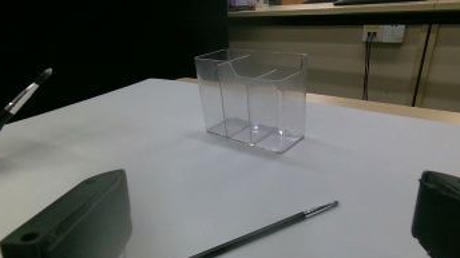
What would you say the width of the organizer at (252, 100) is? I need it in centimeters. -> About 13.2 cm across.
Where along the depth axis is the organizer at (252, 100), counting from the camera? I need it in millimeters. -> The camera is 322 mm from the organizer at (252, 100).
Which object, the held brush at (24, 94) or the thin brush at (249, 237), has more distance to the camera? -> The held brush is more distant.
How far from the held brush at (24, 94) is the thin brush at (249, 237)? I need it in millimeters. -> 331 mm or so.
